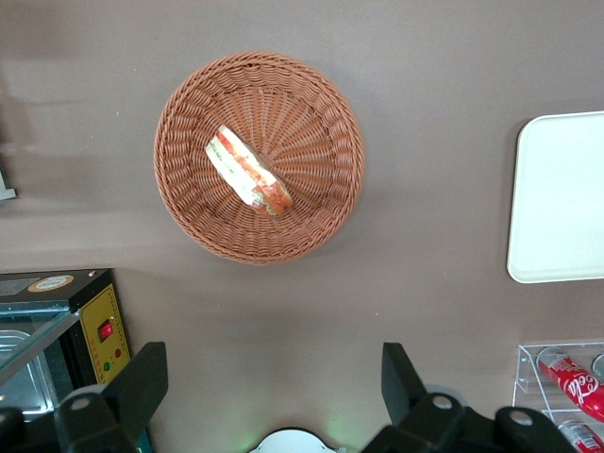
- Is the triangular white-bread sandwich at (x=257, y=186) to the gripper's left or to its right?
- Left, judging by the image.
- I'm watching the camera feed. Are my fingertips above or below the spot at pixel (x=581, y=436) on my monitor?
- In the photo, the fingertips are above the spot at pixel (x=581, y=436).
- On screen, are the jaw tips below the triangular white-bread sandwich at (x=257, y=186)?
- Yes.
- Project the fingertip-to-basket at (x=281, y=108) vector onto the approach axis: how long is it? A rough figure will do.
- About 400 mm.
